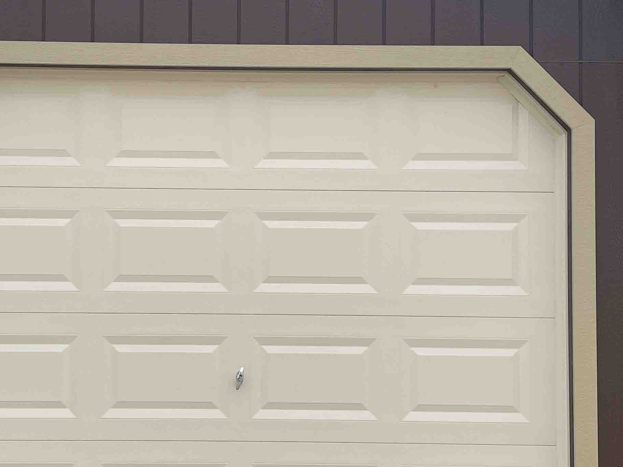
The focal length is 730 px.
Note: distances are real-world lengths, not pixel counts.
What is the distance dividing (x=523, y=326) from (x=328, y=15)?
163cm

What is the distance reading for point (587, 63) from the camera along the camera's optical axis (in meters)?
3.36

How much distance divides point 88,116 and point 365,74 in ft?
4.17

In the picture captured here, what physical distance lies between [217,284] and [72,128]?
972 mm

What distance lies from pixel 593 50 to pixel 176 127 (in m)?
1.88

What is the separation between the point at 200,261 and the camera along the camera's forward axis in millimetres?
3234

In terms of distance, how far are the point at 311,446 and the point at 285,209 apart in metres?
1.06

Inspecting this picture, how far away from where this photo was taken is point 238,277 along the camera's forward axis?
324cm

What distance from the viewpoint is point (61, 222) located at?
319 centimetres

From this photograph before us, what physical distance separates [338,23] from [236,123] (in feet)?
2.07

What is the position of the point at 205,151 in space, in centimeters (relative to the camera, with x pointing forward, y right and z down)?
(329, -49, -37)

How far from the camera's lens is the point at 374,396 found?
3273mm

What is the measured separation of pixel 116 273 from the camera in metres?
3.20

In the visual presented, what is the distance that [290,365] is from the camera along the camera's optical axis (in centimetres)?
325

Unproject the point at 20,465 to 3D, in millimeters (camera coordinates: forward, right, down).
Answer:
(3111, -1289, 1026)

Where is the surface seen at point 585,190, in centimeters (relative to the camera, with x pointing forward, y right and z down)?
(331, 118, -18)

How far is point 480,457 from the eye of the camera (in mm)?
3287

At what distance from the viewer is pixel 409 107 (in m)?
3.38
